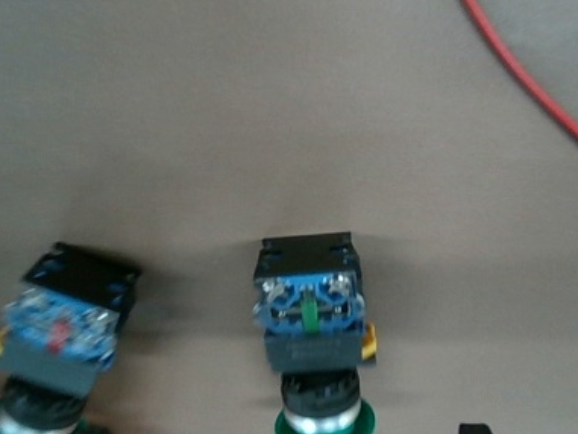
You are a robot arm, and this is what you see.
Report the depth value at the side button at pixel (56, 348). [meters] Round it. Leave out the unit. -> 0.20
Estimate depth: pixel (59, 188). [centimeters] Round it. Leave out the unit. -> 21
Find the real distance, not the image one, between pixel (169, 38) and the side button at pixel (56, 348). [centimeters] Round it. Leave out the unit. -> 11
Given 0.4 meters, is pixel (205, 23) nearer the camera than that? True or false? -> True.
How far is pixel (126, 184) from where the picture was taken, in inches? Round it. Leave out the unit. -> 8
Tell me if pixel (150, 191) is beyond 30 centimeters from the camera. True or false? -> False.
